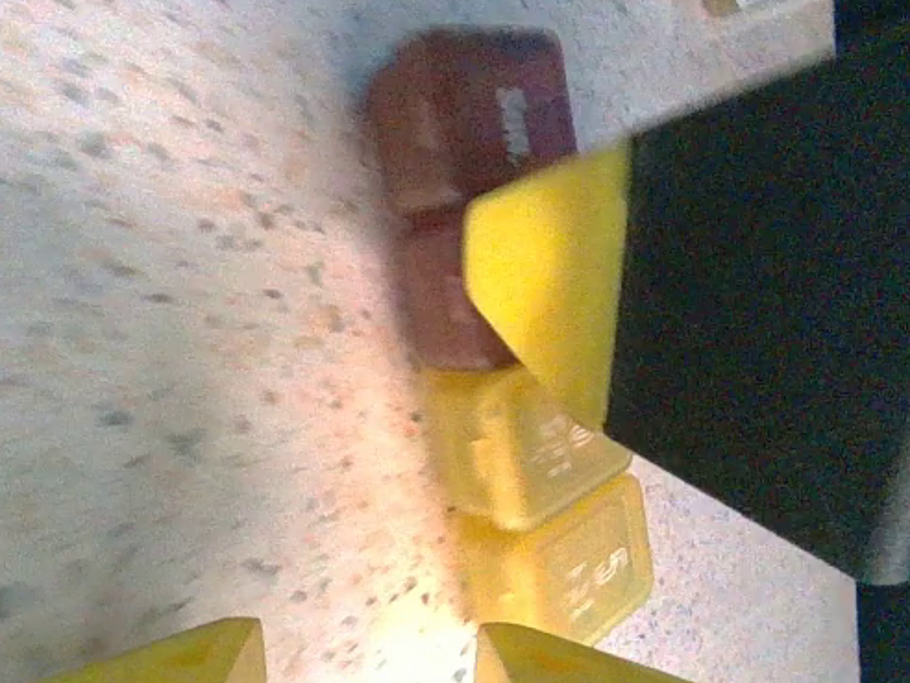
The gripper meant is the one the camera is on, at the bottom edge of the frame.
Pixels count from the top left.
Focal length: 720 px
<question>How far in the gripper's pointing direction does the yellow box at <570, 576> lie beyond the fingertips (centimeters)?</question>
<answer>3.8</answer>
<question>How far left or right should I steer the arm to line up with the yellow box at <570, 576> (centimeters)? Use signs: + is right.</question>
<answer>3.8</answer>
